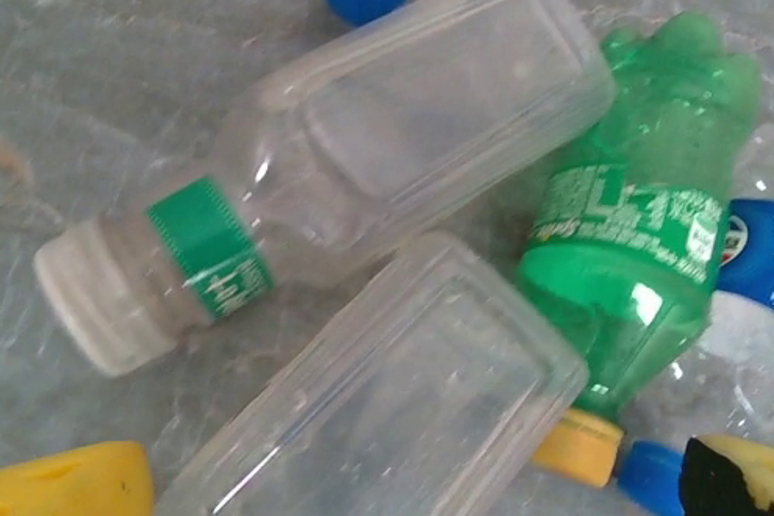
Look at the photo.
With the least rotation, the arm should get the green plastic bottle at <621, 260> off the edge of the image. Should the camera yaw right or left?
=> left
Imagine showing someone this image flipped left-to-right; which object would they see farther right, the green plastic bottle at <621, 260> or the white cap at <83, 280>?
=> the white cap
